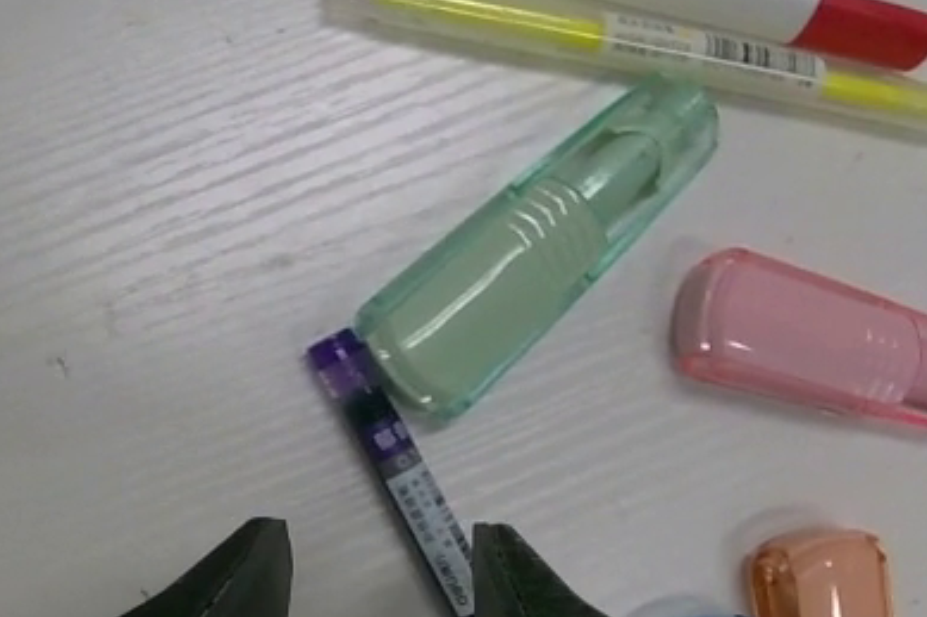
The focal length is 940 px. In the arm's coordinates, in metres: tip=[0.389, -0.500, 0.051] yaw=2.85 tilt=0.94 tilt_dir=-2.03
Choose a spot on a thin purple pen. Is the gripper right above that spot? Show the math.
Thin purple pen: at (403, 468)
Where the gripper would land: (348, 527)
Gap right in the picture ≈ 0.009 m
Gap up in the picture ≈ 0.011 m
Picture right, in the arm's axes = (cos(yaw), sin(yaw)) = (cos(2.85), sin(2.85)) = (-0.958, 0.287)
Picture up, in the arm's axes = (-sin(yaw), cos(yaw)) = (-0.287, -0.958)
Move = gap right · picture right + gap up · picture up = 0.009 · (-0.958, 0.287) + 0.011 · (-0.287, -0.958) = (-0.012, -0.008) m
New position = tip + move = (0.389, -0.500) + (-0.012, -0.008) = (0.377, -0.508) m
Length of the move = √((-0.012)² + (-0.008)²) = 0.014 m
Lined up (within 0.02 m)? 0.014 < 0.02, so yes
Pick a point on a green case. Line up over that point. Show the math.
Green case: at (539, 246)
Where the gripper would land: (348, 527)
Gap right in the picture ≈ 0.034 m
Gap up in the picture ≈ 0.052 m
Picture right, in the arm's axes = (cos(yaw), sin(yaw)) = (cos(2.85), sin(2.85)) = (-0.958, 0.287)
Picture up, in the arm's axes = (-sin(yaw), cos(yaw)) = (-0.287, -0.958)
Move = gap right · picture right + gap up · picture up = 0.034 · (-0.958, 0.287) + 0.052 · (-0.287, -0.958) = (-0.047, -0.040) m
New position = tip + move = (0.389, -0.500) + (-0.047, -0.040) = (0.342, -0.540) m
Length of the move = √((-0.047)² + (-0.040)²) = 0.062 m
Lined up before the move (within 0.02 m)? 0.062 ≥ 0.02, so no
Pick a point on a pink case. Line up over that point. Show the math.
Pink case: at (856, 346)
Where the gripper would land: (348, 527)
Gap right in the picture ≈ 0.101 m
Gap up in the picture ≈ 0.036 m
Picture right, in the arm's axes = (cos(yaw), sin(yaw)) = (cos(2.85), sin(2.85)) = (-0.958, 0.287)
Picture up, in the arm's axes = (-sin(yaw), cos(yaw)) = (-0.287, -0.958)
Move = gap right · picture right + gap up · picture up = 0.101 · (-0.958, 0.287) + 0.036 · (-0.287, -0.958) = (-0.107, -0.006) m
New position = tip + move = (0.389, -0.500) + (-0.107, -0.006) = (0.282, -0.506) m
Length of the move = √((-0.107)² + (-0.006)²) = 0.107 m
Lined up before the move (within 0.02 m)? 0.107 ≥ 0.02, so no
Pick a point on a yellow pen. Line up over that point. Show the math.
Yellow pen: at (670, 48)
Where the gripper would land: (348, 527)
Gap right in the picture ≈ 0.062 m
Gap up in the picture ≈ 0.094 m
Picture right, in the arm's axes = (cos(yaw), sin(yaw)) = (cos(2.85), sin(2.85)) = (-0.958, 0.287)
Picture up, in the arm's axes = (-sin(yaw), cos(yaw)) = (-0.287, -0.958)
Move = gap right · picture right + gap up · picture up = 0.062 · (-0.958, 0.287) + 0.094 · (-0.287, -0.958) = (-0.086, -0.072) m
New position = tip + move = (0.389, -0.500) + (-0.086, -0.072) = (0.303, -0.572) m
Length of the move = √((-0.086)² + (-0.072)²) = 0.112 m
Lined up before the move (within 0.02 m)? 0.112 ≥ 0.02, so no
